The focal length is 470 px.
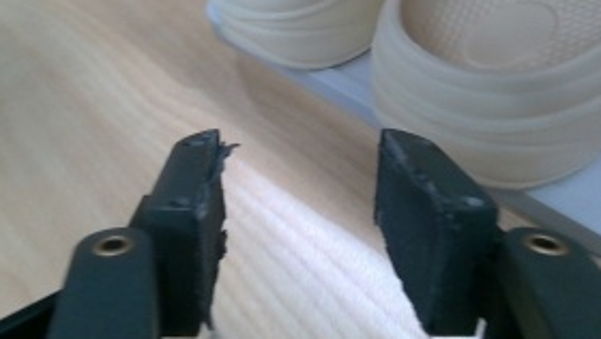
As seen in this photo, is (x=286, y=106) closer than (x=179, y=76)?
Yes

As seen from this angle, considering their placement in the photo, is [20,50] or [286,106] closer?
[286,106]

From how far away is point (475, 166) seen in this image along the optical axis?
0.159 m

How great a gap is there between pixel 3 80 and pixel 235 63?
0.514 feet

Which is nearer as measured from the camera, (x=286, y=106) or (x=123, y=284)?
(x=123, y=284)

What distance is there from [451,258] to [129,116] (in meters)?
0.206

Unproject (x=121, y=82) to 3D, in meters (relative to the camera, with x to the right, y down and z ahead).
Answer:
(-0.103, -0.050, 0.258)

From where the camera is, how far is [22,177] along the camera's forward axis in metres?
0.234

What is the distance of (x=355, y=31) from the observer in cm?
20.6

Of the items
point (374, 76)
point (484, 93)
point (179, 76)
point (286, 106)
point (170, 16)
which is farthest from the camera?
point (170, 16)

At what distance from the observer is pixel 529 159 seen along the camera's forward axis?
0.506ft

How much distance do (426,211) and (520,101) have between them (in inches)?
2.94

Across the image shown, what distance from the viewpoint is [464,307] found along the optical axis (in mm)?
81

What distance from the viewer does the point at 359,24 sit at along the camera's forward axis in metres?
0.205

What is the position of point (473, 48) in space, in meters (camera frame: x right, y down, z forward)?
(0.063, -0.045, 0.174)

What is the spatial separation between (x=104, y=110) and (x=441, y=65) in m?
0.185

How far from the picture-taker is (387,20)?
0.156 m

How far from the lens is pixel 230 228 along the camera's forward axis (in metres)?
0.197

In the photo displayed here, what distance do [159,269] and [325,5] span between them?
14.6 cm

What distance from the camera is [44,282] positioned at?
19.9 cm

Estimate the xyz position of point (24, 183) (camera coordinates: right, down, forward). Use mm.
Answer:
(-143, 7, 231)

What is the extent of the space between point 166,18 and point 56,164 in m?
0.112

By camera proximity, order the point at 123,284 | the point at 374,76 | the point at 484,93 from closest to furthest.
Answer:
the point at 123,284 → the point at 484,93 → the point at 374,76
